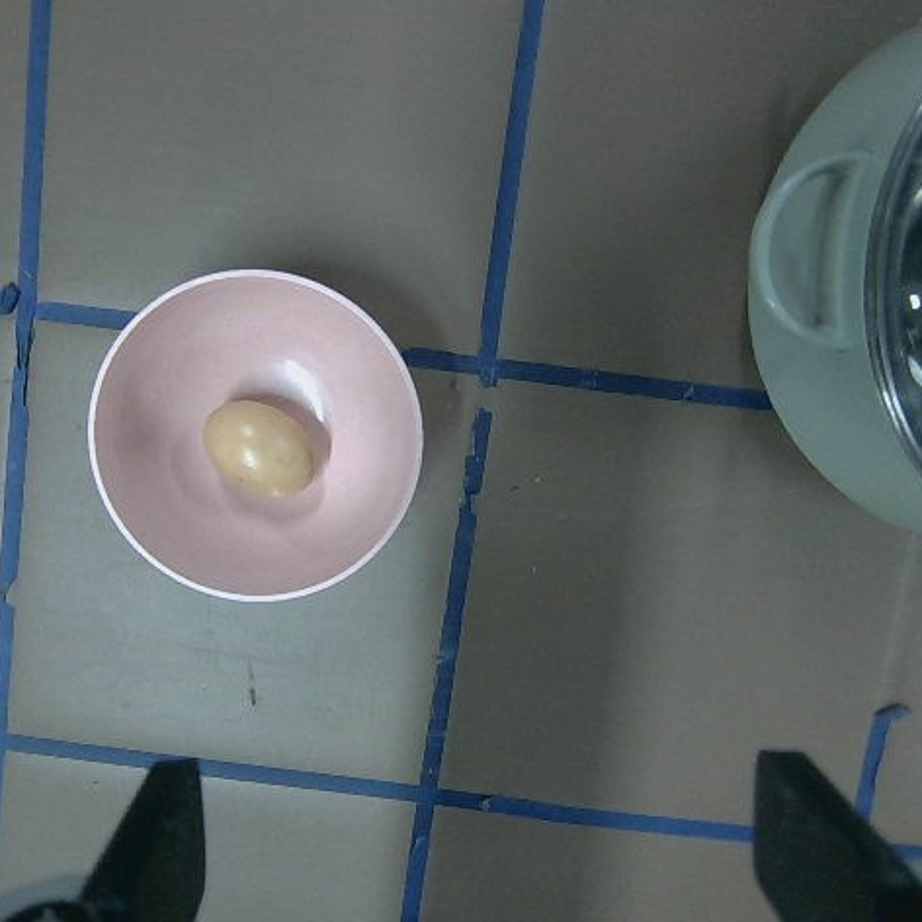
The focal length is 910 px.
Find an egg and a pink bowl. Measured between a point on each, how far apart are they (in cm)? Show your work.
Egg: at (254, 444), depth ≈ 43.5 cm
Pink bowl: at (272, 336), depth ≈ 45.0 cm
Difference across the image ≈ 5.4 cm
Depth difference = 45.0 − 43.5 = 1.5 cm
Straight-line distance = √(difference across the image² + depth difference²) = √(5.4² + 1.5²) = 5.6 cm
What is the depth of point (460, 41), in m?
0.44
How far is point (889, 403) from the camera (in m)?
0.33
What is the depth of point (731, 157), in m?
0.45
